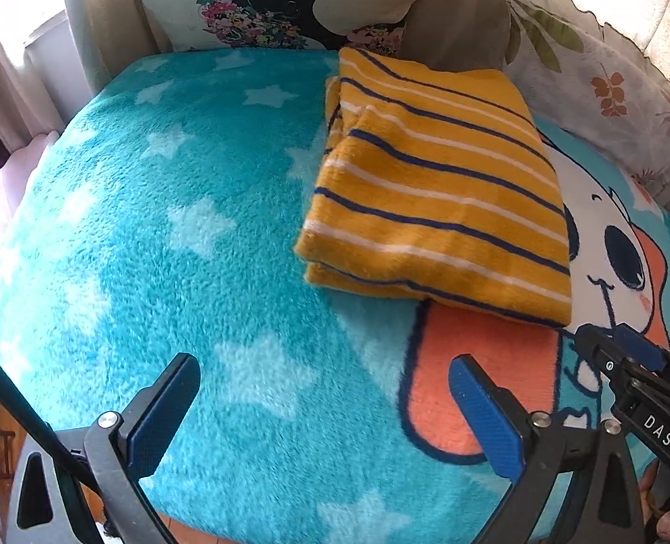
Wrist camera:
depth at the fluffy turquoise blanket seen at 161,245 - 19.1 cm
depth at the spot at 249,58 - 29.2 cm
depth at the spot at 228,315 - 17.6 cm
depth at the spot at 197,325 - 17.2 cm
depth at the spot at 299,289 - 18.8 cm
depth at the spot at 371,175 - 15.8 cm
